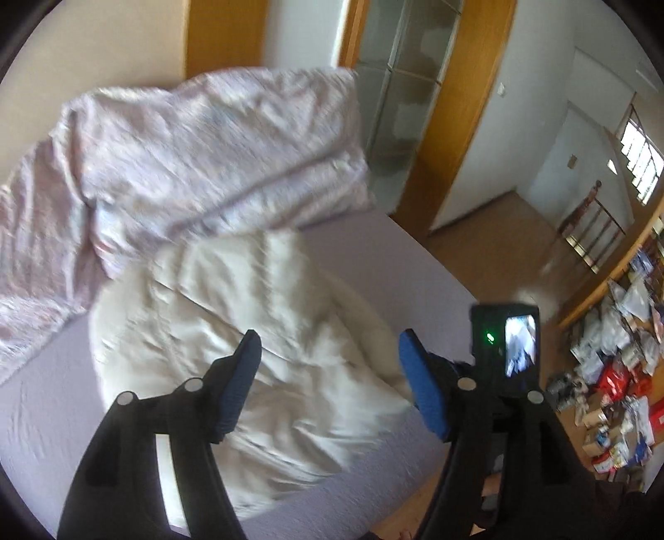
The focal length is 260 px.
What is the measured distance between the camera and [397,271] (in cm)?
48.2

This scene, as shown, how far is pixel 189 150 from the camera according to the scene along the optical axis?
0.322 m

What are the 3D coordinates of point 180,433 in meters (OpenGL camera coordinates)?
(-0.040, -0.043, -0.049)

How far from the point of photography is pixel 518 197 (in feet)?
9.106

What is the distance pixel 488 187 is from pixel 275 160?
2.103 metres

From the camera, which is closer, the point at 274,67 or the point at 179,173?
the point at 179,173

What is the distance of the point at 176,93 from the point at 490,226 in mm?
2500

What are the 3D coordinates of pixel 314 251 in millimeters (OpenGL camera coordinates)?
(-31, 37, -482)

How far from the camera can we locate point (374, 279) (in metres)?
0.458

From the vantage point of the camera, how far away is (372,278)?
1.507ft

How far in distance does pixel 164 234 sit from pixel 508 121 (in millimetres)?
2028

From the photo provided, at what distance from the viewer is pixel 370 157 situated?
1.257m

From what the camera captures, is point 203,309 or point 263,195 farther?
point 263,195

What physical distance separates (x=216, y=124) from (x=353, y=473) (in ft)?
1.743

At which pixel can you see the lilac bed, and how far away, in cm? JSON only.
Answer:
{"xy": [419, 266], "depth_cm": 50.1}

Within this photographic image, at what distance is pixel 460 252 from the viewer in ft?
5.588

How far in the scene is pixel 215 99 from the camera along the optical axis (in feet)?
1.046

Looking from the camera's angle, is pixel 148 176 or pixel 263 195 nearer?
pixel 148 176
